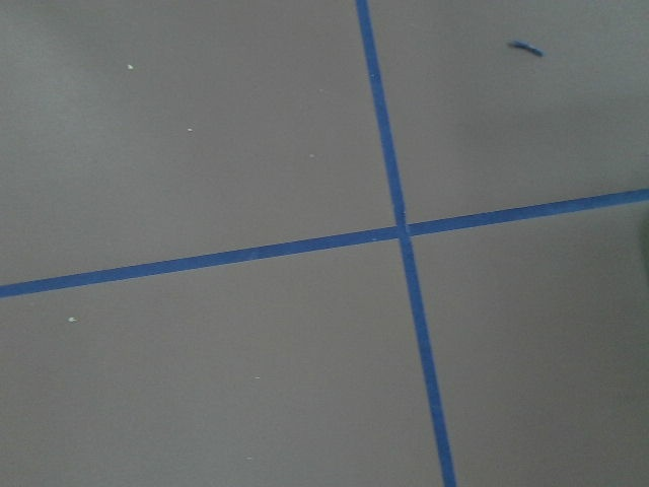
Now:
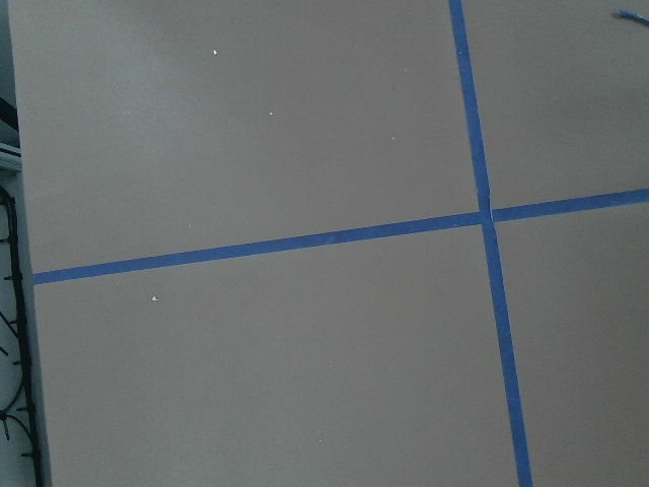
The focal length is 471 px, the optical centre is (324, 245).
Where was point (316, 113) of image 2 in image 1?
[237, 130]
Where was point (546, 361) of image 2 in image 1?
[461, 367]
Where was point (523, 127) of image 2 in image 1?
[434, 146]
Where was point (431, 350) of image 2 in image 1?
[354, 362]
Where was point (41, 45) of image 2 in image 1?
out of view
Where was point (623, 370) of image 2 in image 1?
[530, 372]
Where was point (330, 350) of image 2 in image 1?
[254, 367]
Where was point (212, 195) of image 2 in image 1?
[129, 212]
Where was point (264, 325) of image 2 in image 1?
[185, 345]
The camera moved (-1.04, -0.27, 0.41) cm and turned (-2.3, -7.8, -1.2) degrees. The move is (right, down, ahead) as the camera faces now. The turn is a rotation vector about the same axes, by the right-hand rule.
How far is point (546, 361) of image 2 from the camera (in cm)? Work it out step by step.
Same point in image 1: (461, 367)
Lens distortion: small
Corrected for the turn = (461, 367) rotated by (2.3, 7.8, 1.2) degrees = (530, 356)
Parallax in x = 530 - 546 = -16 px
Pixels from centre = 530 - 324 = 206 px
Depth = (focal length · move right - pixels from centre · move ahead) / parallax = (471 · (-1.04) - 206 · 0.41) / (-16) = (-489.84 - 84.46) / (-16) = -574.3 / (-16) = 35.9 cm
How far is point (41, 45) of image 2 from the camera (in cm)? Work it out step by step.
Same point in image 1: out of view, so can't triangulate
Depth ≈ 43.1 cm
